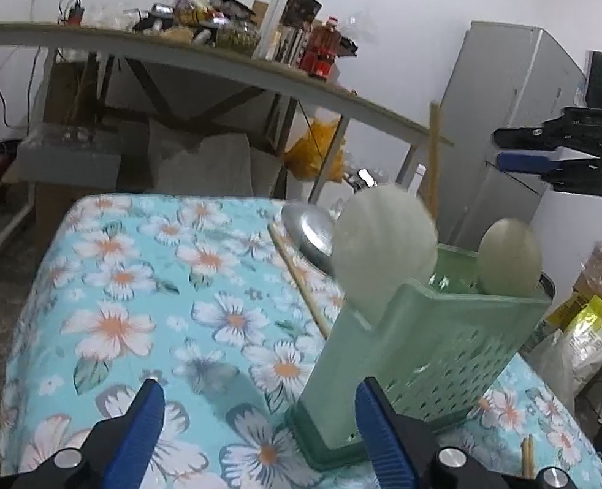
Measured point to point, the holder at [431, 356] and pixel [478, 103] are 221 cm apart.
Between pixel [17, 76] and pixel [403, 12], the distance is 213 cm.
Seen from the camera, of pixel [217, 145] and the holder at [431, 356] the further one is pixel [217, 145].
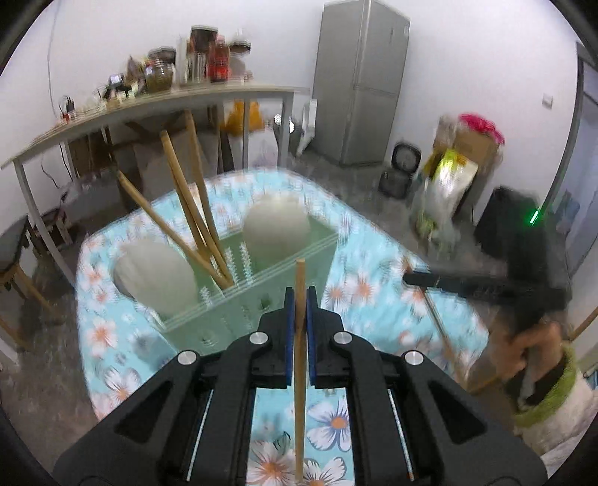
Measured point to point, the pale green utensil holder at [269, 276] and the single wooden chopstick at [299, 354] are 8 cm apart.
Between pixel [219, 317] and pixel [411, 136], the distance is 238 cm.
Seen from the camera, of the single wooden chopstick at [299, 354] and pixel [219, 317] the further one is pixel [219, 317].
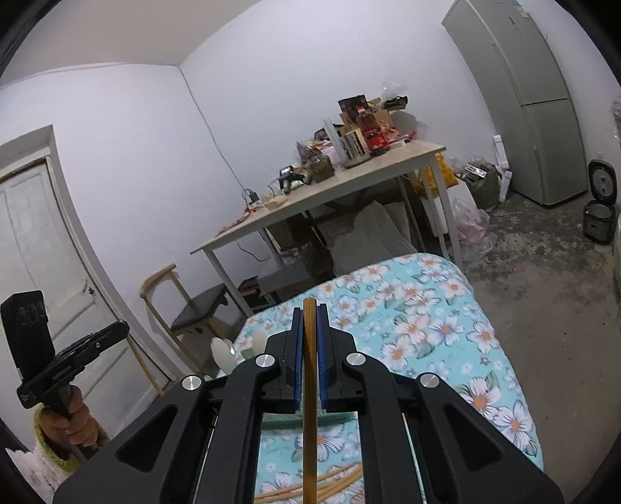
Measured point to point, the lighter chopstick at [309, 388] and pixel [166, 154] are 217 cm apart.
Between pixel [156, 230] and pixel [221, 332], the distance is 89 cm.
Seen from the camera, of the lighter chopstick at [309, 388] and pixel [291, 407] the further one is the lighter chopstick at [309, 388].
